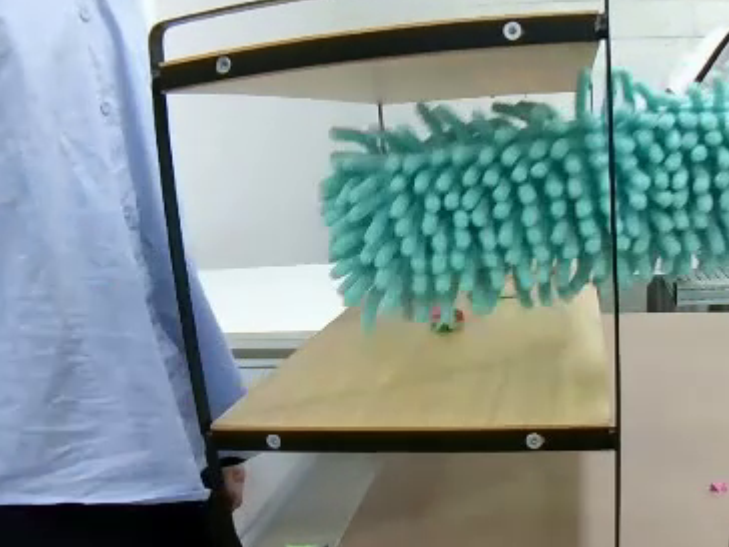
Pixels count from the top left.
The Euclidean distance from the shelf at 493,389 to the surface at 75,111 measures 37.3 cm.
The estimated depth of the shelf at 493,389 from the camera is 36.0 cm.
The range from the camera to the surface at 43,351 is 47.6 cm.
